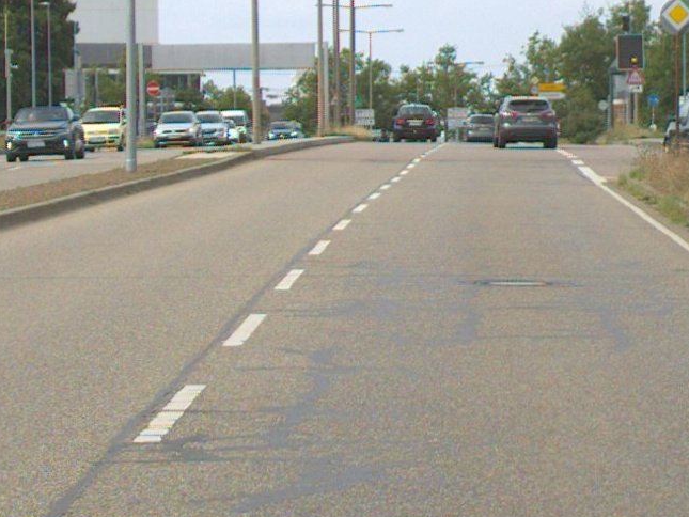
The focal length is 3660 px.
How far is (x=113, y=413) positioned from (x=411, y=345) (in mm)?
4637

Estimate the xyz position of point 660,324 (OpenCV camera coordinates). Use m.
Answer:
(2.00, 0.42, 23.20)

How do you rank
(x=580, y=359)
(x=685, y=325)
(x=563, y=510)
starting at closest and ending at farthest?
(x=563, y=510) < (x=580, y=359) < (x=685, y=325)

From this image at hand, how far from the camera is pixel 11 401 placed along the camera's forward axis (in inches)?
678

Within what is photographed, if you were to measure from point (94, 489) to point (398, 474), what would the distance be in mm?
1220

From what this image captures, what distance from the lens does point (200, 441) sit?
49.3 feet

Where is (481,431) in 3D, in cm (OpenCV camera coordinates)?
(59, 74, 1586)

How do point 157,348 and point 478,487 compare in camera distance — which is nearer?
point 478,487

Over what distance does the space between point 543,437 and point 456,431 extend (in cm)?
48

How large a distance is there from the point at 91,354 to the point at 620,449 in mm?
5817

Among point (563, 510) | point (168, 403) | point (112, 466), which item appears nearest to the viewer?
point (563, 510)

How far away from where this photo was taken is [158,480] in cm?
1380

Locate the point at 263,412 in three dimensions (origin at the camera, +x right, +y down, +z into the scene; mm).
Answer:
(-367, 695, 16680)

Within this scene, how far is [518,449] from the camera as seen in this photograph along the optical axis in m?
15.0

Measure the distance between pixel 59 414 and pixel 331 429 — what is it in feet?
4.53

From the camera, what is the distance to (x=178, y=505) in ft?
42.8

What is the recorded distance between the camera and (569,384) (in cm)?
1836

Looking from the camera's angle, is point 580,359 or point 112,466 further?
point 580,359

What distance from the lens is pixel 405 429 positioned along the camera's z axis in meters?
15.8

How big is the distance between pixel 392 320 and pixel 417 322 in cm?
15

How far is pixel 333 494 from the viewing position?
43.7ft

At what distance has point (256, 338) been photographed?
2142cm
